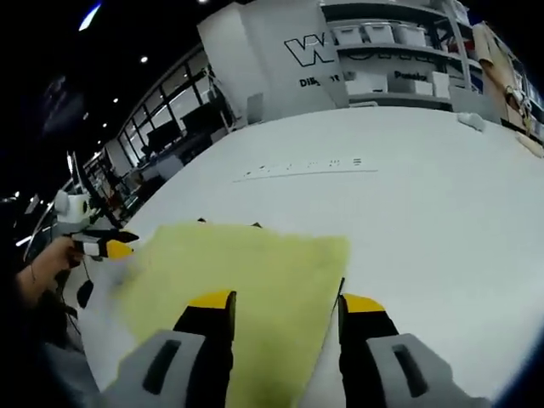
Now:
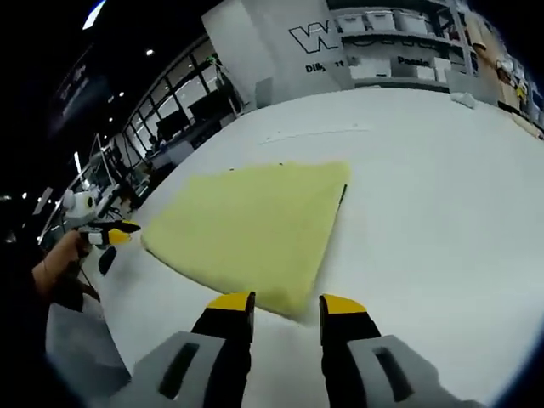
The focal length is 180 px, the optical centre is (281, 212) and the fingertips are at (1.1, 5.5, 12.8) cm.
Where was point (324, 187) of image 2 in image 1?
[319, 279]
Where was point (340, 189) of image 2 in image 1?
[337, 283]
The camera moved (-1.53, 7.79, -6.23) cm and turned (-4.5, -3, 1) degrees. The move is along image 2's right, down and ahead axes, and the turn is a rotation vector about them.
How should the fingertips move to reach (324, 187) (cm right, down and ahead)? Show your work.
In image 1: (319, 279)
Lens distortion: small
With the camera's turn undone = (319, 279) rotated by (4.5, 3, -1) degrees = (329, 263)
Shift in y = 263 - 187 = 76 px
Pixels from centre = 263 - 212 = 51 px
Depth = (focal length * move down - pixels from centre * move ahead) / shift = (180 * 7.79 - 51 * (-6.23)) / 76 = (1402.2 - (-317.73)) / 76 = 1719.93 / 76 = 22.6 cm
Right of the camera ~ 5.5 cm
Down from the camera ~ -3.3 cm
Offset = (right, down, depth) - fingertips = (5.5, -3.3, 22.6) - (1.1, 5.5, 12.8) = (4.4, -8.8, 9.8) cm
Would closing now pinch that exact spot? no
